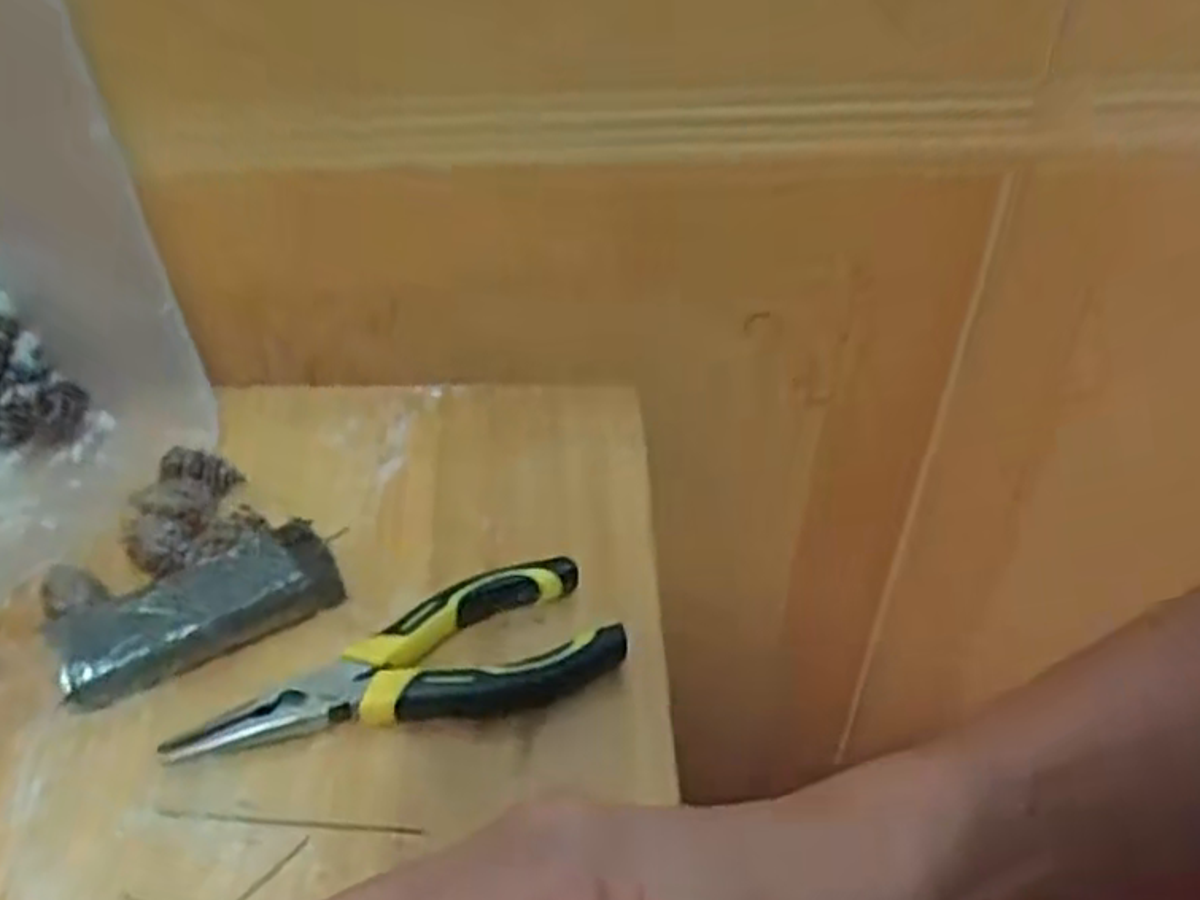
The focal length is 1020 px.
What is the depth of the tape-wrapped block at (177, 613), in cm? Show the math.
Edges: (59, 670), (335, 560)
Actual size across the view ~ 11.3 cm
Size in the image = sqrt((335 - 59)**2 + (670 - 560)**2) = 297 px
Distance = focal length * actual size / size in the image = 1020 * 11.3 / 297 = 38.8 cm
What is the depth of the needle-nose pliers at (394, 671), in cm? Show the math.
Edges: (158, 748), (627, 639)
Actual size across the view ~ 17.1 cm
Size in the image = sqrt((627 - 158)**2 + (748 - 639)**2) = 481 px
Distance = focal length * actual size / size in the image = 1020 * 17.1 / 481 = 36.3 cm
